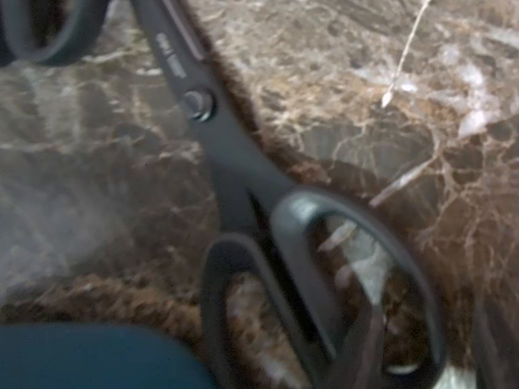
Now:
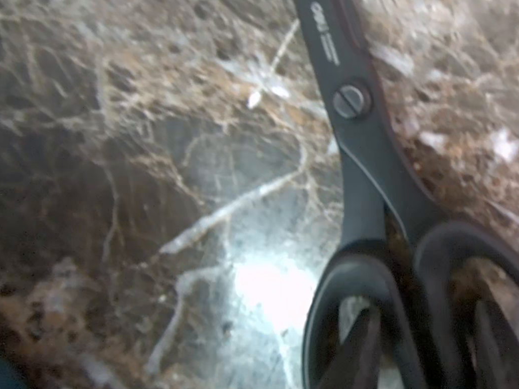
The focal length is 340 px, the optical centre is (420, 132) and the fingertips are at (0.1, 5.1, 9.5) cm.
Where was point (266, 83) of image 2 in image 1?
[396, 82]
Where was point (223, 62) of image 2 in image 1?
[356, 70]
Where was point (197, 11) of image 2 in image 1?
[330, 31]
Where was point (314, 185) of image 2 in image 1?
[449, 169]
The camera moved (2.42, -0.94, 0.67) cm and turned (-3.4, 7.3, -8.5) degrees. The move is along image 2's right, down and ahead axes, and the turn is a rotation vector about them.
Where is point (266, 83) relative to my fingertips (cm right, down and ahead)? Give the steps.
In image 1: (396, 82)
Lens distortion: small
Corrected for the turn = (396, 82) rotated by (3.4, -7.3, 8.5) degrees = (361, 54)
Parallax in x = 361 - 266 = 95 px
Pixels from centre = 361 - 420 = -59 px
Depth = (focal length × move right - pixels from centre × move ahead) / parallax = (340 × 2.42 - (-59) × 0.67) / 95 = (822.8 - (-39.53)) / 95 = 862.33 / 95 = 9.1 cm
Right of the camera = (x - centre x) × depth / focal length = (266 - 420) × 9.1 / 340 = -4.1 cm
Down from the camera = (y - centre y) × depth / focal length = (83 - 132) × 9.1 / 340 = -1.3 cm
From the fingertips = (right, down, depth) - fingertips = (-4.1, -1.3, 9.1) - (0.1, 5.1, 9.5) = (-4.2, -6.4, -0.4) cm
Between the fingers? no
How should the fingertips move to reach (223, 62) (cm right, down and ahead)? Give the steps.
In image 1: (356, 70)
Lens distortion: small
Corrected for the turn = (356, 70) rotated by (3.4, -7.3, 8.5) degrees = (321, 34)
Parallax in x = 321 - 223 = 98 px
Pixels from centre = 321 - 420 = -99 px
Depth = (focal length × move right - pixels from centre × move ahead) / parallax = (340 × 2.42 - (-99) × 0.67) / 98 = (822.8 - (-66.33)) / 98 = 889.13 / 98 = 9.1 cm
Right of the camera = (x - centre x) × depth / focal length = (223 - 420) × 9.1 / 340 = -5.3 cm
Down from the camera = (y - centre y) × depth / focal length = (62 - 132) × 9.1 / 340 = -1.9 cm
From the fingertips = (right, down, depth) - fingertips = (-5.3, -1.9, 9.1) - (0.1, 5.1, 9.5) = (-5.4, -7.0, -0.4) cm
Between the fingers? no
